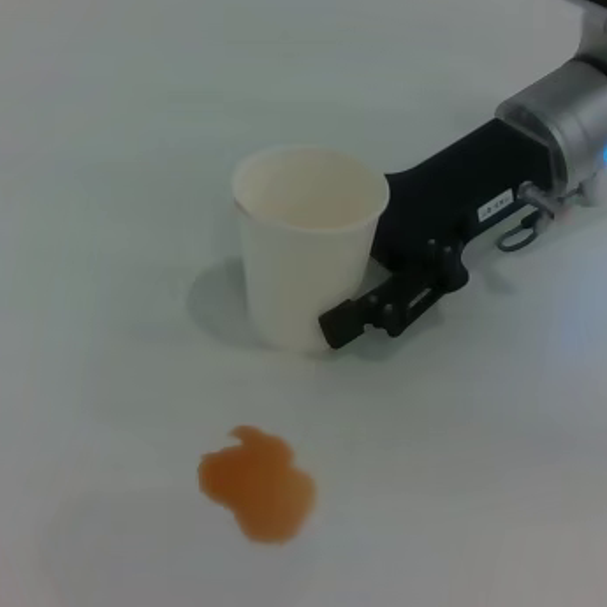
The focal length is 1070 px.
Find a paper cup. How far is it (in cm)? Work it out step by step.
Position in the image: (312, 203)
Endpoints: (262, 338), (323, 150)
Span in pixels = √((323 - 262)² + (338 - 150)²) = 198 px
Real span ≈ 9.7 cm
Depth = focal length × real span / span in pixels = 1070 × 9.7 / 198 = 52.4 cm
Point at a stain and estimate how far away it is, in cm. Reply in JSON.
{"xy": [252, 475], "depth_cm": 46.6}
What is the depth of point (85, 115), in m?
0.705
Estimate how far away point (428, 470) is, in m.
0.471
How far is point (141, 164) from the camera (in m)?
0.660
